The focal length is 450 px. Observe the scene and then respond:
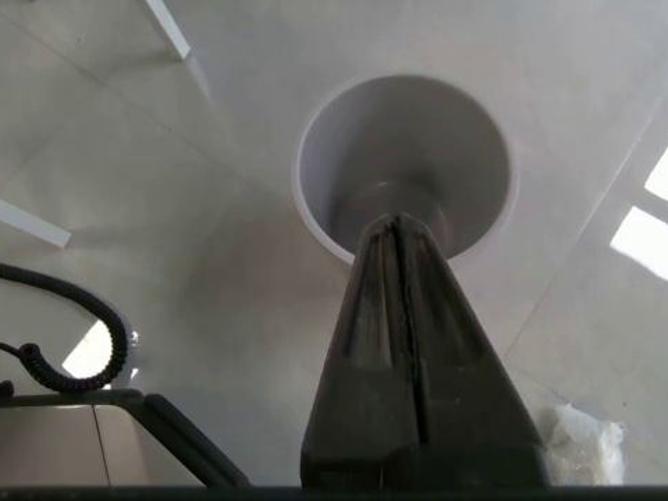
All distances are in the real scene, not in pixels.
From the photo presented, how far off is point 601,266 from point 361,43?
542 mm

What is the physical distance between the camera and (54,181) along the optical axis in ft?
2.537

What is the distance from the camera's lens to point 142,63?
816 millimetres

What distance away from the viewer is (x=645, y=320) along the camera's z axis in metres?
0.643

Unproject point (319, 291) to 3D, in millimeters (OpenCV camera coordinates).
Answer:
(-20, 62, 693)

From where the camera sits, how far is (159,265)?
0.724 m

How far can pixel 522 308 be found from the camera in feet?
2.172

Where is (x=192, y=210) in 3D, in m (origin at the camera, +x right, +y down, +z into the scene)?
(-0.224, -0.064, 0.742)

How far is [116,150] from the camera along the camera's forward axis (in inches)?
30.67

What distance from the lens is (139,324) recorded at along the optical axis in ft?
2.301

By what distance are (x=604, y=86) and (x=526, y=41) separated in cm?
15.1

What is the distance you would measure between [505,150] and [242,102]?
48.0 cm

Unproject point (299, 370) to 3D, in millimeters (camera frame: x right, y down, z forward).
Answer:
(-48, 175, 665)

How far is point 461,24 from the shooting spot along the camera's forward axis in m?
0.771

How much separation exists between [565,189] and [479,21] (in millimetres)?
331

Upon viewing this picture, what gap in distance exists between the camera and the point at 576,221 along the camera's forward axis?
2.237 ft

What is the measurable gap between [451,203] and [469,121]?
0.158 metres

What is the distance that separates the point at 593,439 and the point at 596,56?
611 millimetres

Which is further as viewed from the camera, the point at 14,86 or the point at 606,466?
the point at 14,86
